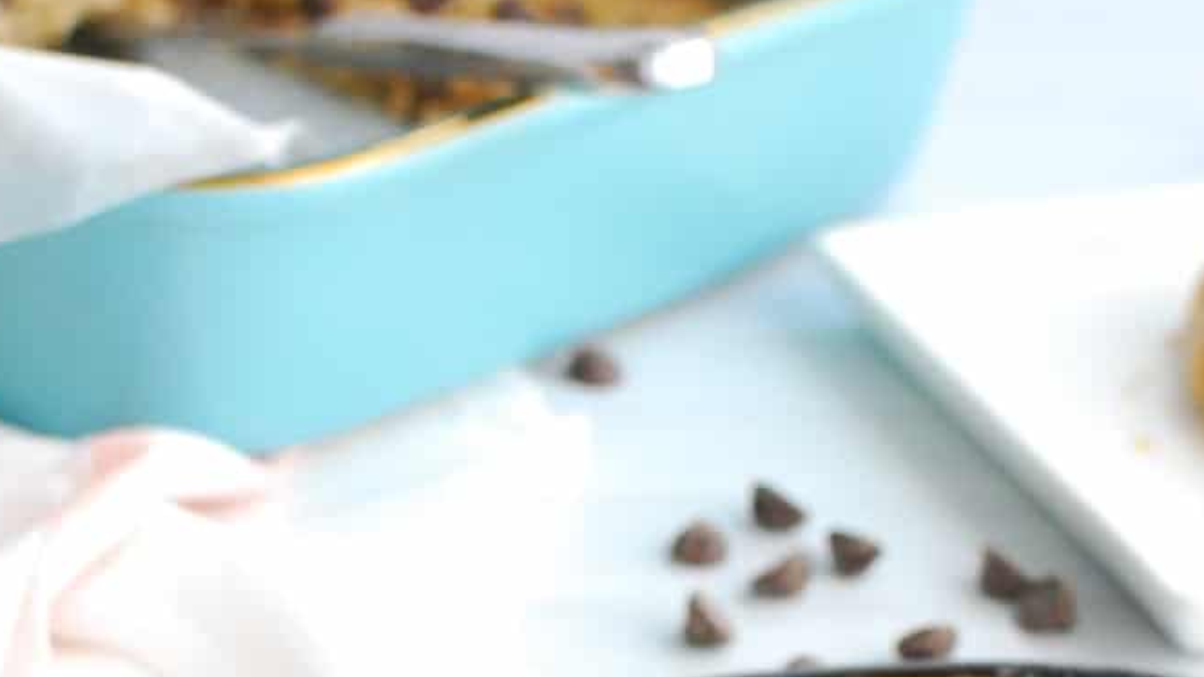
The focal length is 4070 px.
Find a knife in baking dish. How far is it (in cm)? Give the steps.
Location: (437, 48)
Edge pixels: (69, 37), (715, 58)
Span in the image = sqrt((715 - 69)^2 + (58 - 37)^2) = 646 px
Physical span ≈ 14.5 cm
Distance from the camera = focal length * physical span / span in the image = 4070 * 14.5 / 646 = 91.4 cm
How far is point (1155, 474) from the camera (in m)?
0.89
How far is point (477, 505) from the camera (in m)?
0.90
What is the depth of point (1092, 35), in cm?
115.6
